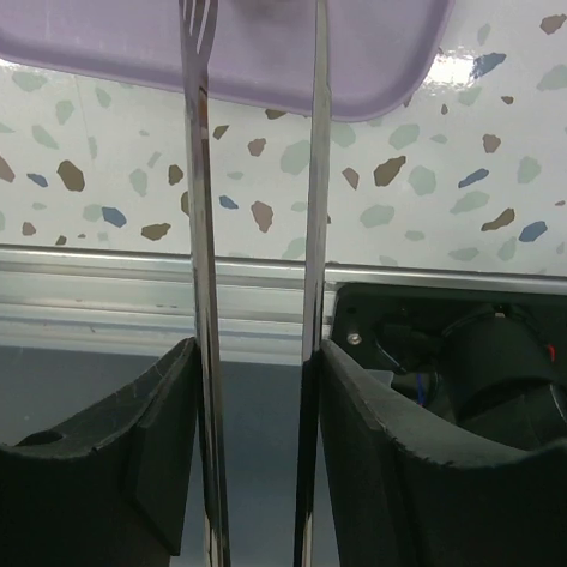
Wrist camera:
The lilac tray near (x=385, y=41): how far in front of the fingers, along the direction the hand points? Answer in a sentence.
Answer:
The forward distance from the fingertips along the gripper's axis to the lilac tray near (x=385, y=41) is 14.2 cm.
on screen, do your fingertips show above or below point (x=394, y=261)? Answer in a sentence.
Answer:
The fingertips appear below point (x=394, y=261) in the camera image.
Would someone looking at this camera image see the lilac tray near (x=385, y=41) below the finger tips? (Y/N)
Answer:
N.
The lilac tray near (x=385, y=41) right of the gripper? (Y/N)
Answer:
Y.
